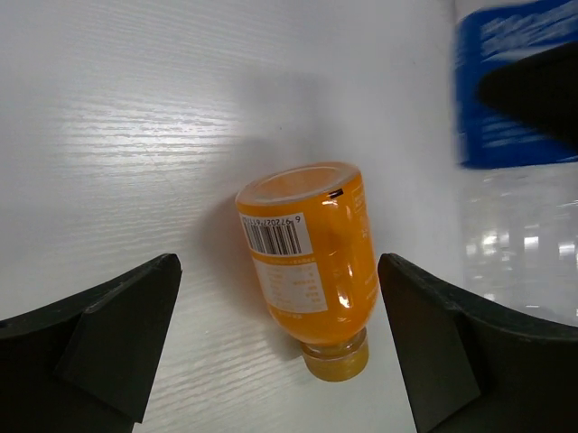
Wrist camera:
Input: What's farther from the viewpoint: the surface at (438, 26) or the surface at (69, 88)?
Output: surface at (438, 26)
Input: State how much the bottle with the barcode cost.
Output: Can't tell from the photo.
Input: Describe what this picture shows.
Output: An orange bottle with a barcode lies on a pale surface between two dark gripper fingers, with a blurry clear object with a blue band at the right edge.
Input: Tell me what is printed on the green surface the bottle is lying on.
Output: The surface isn't green but a pale greyish white, and no print is visible on it.
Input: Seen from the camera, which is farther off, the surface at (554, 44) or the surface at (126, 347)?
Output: surface at (554, 44)
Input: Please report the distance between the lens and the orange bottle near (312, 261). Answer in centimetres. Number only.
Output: 15.7
